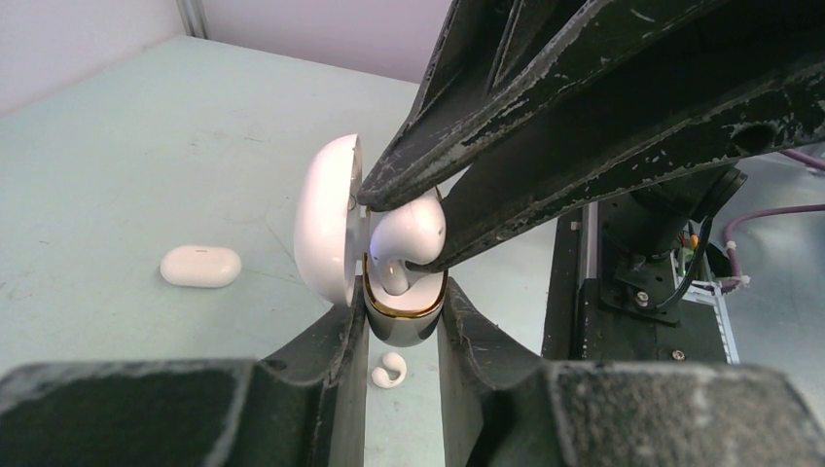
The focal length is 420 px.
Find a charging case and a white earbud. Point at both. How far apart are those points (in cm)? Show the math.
Charging case: at (336, 224), depth ~ 9.8 cm
White earbud: at (411, 229), depth ~ 9.3 cm
Offset across the image ~ 1.8 cm
Depth offset = 9.8 - 9.3 = 0.5 cm
Distance = sqrt(offset across the image**2 + depth offset**2) = sqrt(1.8**2 + 0.5**2) = 1.9 cm
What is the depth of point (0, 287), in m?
0.356
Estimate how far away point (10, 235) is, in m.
0.397
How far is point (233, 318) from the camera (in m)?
0.350
